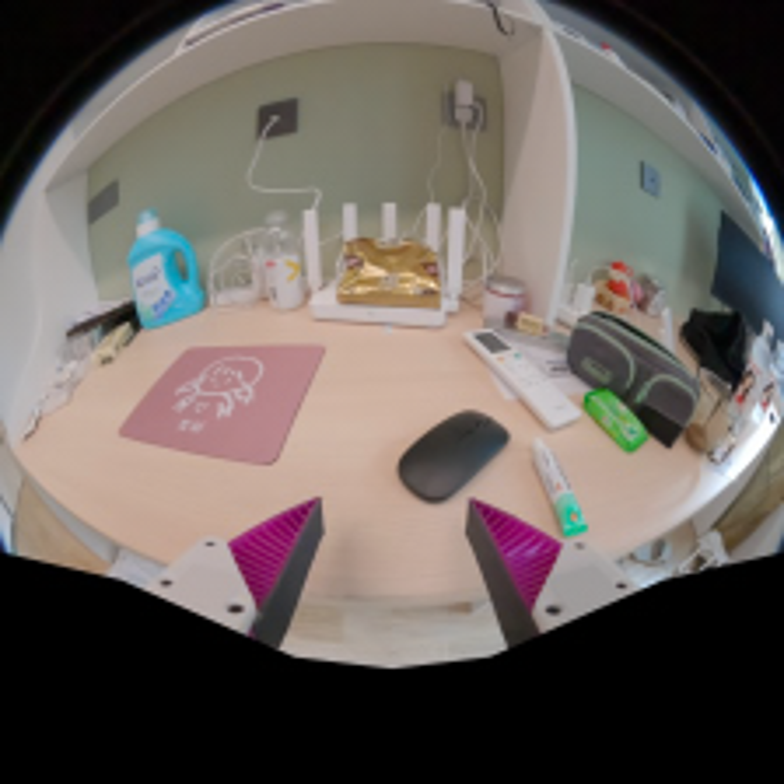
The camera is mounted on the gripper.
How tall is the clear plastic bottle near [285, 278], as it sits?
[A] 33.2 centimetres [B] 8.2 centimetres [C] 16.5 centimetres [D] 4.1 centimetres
[C]

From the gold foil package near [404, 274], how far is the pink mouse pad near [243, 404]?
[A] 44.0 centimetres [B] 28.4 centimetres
[B]

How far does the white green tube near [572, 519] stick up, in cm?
1.8 centimetres

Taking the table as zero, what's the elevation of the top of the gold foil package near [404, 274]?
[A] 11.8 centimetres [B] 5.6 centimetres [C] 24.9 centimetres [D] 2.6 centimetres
[A]

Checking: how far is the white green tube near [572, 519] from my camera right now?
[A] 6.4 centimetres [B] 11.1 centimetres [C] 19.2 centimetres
[C]

